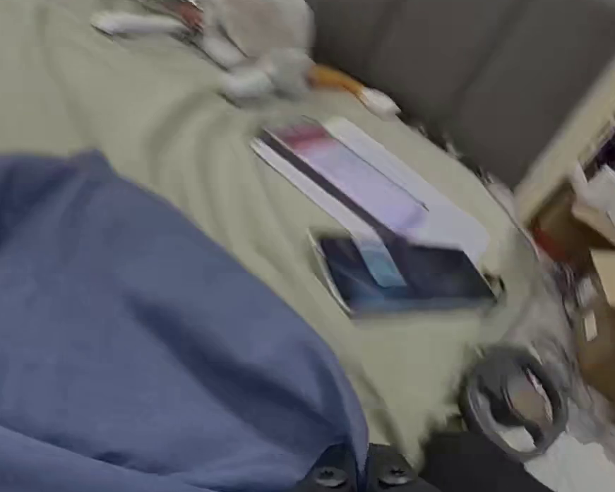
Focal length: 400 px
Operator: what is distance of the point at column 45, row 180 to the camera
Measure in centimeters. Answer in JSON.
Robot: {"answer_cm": 18.4}
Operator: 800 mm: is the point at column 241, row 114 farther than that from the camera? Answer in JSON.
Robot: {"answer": false}
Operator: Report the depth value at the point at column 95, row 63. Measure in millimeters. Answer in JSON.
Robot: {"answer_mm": 358}
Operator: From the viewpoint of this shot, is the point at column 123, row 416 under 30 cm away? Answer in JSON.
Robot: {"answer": true}
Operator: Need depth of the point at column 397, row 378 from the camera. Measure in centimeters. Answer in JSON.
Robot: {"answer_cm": 20.6}
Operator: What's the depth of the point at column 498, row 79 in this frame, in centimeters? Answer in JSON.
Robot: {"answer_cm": 49.0}
